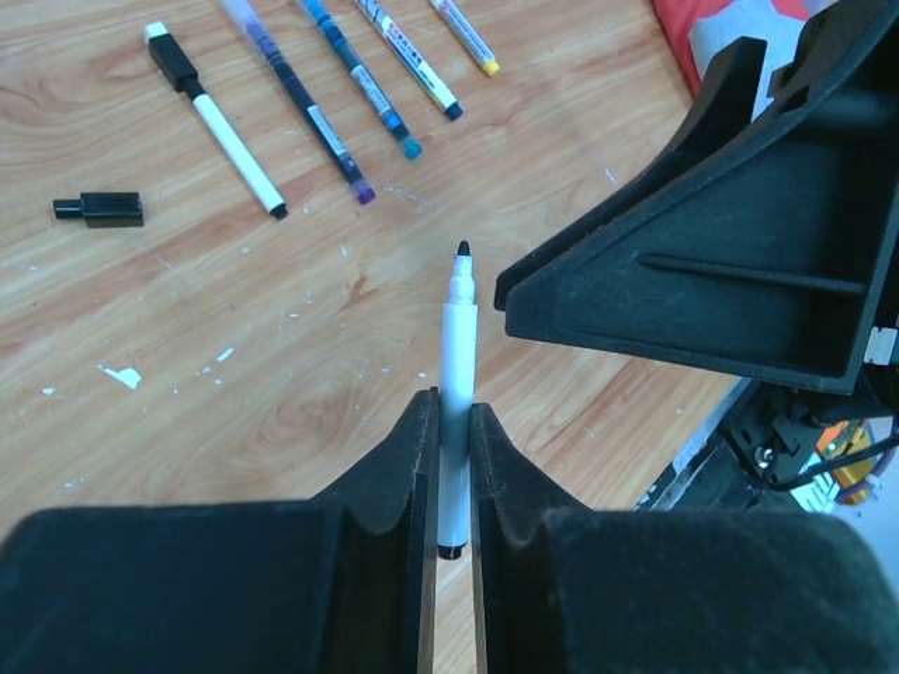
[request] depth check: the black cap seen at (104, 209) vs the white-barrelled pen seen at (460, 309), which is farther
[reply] The black cap sits farther back.
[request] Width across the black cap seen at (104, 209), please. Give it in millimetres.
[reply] Probably around 15 mm.
